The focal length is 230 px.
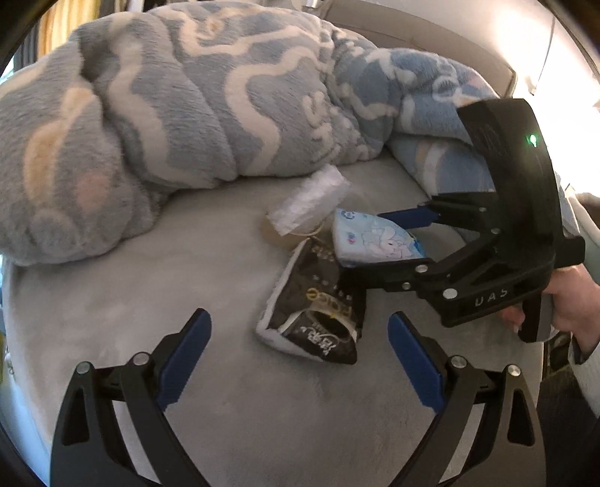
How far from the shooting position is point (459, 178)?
0.214 meters

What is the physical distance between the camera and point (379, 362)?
12.2cm

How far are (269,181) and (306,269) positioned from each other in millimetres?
115

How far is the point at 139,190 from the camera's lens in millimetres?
132

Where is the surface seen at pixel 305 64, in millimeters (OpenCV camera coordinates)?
(7, -184, 176)

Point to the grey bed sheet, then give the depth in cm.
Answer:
[113,300], 11.1 cm

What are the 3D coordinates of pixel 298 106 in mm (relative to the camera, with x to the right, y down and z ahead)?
(0, -121, 170)

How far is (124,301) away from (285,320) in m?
0.105

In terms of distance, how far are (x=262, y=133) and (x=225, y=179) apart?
50 mm

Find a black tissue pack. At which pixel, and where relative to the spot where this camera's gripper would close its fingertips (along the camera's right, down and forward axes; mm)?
(319, 315), offset (11, 1, -12)

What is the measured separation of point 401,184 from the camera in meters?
0.270

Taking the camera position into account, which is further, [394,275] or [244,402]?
[394,275]

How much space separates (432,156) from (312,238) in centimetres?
21.4

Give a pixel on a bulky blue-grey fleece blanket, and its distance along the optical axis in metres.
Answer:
(169, 112), 0.112 metres

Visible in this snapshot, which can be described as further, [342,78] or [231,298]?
[342,78]

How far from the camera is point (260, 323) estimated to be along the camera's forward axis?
0.117 meters

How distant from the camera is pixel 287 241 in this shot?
163 mm

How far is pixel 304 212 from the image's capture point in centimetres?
15.5

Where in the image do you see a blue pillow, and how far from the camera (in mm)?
[443, 165], 228 mm

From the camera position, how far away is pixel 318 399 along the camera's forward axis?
0.103m

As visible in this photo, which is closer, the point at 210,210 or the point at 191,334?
the point at 191,334
